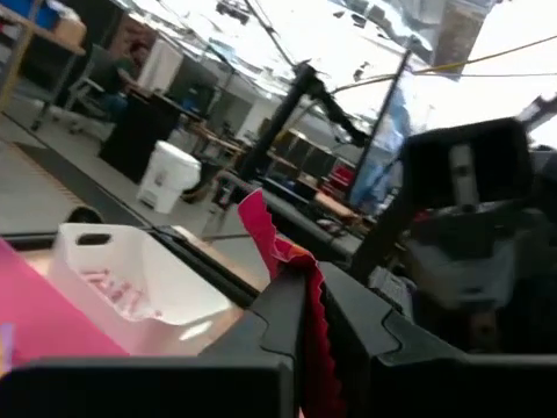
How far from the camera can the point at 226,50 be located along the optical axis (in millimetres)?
4969

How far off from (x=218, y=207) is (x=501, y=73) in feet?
11.94

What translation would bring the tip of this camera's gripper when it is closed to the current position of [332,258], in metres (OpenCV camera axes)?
(0.134, 0.111, 0.890)

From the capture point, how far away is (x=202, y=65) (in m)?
4.91

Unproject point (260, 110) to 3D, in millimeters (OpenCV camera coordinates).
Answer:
(-240, -1299, 4995)

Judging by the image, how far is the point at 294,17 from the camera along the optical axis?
477.6 centimetres

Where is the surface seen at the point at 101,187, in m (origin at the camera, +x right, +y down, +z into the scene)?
(-1.700, -0.206, 3.584)

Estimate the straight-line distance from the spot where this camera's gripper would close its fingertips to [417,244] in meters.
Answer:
0.10

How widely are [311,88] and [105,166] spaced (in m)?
3.73

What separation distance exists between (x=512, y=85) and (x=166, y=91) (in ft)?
12.83

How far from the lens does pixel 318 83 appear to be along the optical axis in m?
1.15

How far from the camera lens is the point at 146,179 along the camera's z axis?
379.1 cm

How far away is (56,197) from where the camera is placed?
9.298 feet

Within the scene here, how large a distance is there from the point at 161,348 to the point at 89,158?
440.1 cm

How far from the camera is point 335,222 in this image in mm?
1171

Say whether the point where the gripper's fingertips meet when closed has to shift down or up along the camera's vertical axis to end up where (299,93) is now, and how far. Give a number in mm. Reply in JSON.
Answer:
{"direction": "up", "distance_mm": 374}

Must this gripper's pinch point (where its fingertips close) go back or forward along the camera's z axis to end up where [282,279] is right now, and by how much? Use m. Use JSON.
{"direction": "back", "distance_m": 0.017}

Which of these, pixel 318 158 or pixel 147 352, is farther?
pixel 318 158

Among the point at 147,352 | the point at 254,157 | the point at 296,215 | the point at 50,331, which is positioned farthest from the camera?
the point at 254,157

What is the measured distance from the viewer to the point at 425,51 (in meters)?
4.04

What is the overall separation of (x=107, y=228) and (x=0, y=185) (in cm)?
267.1

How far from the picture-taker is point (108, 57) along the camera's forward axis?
15.416 ft

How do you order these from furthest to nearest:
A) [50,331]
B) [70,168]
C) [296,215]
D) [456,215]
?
[70,168] > [296,215] > [50,331] > [456,215]

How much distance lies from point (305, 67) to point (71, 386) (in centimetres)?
120.4

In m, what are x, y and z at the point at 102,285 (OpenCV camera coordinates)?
(-0.235, 0.101, 0.497)

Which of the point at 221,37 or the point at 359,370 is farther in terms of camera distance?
the point at 221,37

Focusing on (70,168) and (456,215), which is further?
(70,168)
